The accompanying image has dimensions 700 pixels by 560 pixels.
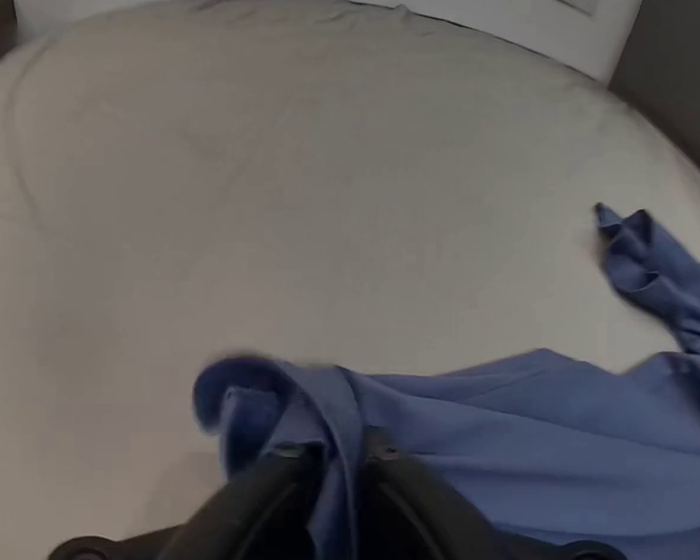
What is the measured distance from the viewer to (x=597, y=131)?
0.40m

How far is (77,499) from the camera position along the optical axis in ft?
0.26

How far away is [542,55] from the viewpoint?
81.7 cm

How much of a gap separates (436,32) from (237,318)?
0.79m

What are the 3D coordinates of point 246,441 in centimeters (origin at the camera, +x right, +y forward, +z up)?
(-3.6, 10.6, -5.7)

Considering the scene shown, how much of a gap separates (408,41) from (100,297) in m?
0.61

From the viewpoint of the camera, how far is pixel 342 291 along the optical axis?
0.16 meters

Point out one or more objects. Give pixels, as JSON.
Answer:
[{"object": "blue short-sleeved shirt", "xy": [574, 472]}]

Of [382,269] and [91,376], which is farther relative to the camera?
[382,269]

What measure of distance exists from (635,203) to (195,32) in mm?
686

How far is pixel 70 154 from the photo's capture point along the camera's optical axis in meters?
0.20

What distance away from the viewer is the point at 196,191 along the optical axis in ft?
0.61

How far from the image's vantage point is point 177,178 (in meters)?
0.19

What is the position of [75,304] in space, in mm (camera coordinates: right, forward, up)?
(-132, 127, -11)

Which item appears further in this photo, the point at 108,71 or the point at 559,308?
the point at 108,71

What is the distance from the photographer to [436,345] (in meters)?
0.15

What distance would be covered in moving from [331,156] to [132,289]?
15.4 centimetres

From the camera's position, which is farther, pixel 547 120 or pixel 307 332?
pixel 547 120
